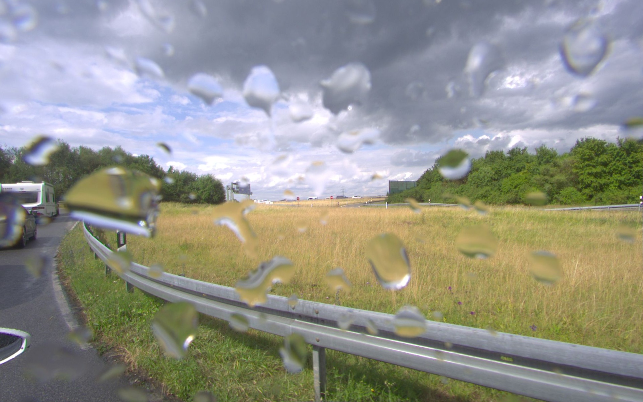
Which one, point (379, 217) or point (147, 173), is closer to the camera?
point (379, 217)

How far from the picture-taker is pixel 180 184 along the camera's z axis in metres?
70.6

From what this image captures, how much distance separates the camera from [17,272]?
727 centimetres

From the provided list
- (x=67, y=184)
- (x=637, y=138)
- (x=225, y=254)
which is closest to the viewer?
(x=225, y=254)

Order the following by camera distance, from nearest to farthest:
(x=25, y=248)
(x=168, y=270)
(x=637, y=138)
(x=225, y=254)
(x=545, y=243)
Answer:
(x=168, y=270), (x=225, y=254), (x=25, y=248), (x=545, y=243), (x=637, y=138)

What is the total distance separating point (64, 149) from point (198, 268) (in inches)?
2726

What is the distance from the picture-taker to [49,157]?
5877 centimetres

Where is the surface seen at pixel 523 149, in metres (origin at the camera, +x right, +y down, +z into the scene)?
(35.63, -9.79, 58.07)

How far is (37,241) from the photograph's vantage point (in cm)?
1260

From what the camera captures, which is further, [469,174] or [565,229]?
[469,174]

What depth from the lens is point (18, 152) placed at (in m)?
62.9

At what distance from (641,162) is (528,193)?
483 inches

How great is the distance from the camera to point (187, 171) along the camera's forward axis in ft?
247

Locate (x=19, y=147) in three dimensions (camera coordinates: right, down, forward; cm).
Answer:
(-5792, -1087, 6293)

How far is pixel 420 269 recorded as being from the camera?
346 inches

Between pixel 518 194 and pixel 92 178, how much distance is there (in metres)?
73.1

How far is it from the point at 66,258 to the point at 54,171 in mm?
65767

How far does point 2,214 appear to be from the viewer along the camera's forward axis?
1061 cm

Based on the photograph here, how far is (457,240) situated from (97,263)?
608 inches

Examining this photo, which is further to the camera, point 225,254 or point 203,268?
point 225,254

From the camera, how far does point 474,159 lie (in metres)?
65.5

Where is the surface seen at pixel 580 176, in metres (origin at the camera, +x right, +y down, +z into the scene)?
(34.35, -3.94, 43.65)

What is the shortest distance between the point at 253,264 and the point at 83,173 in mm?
65732
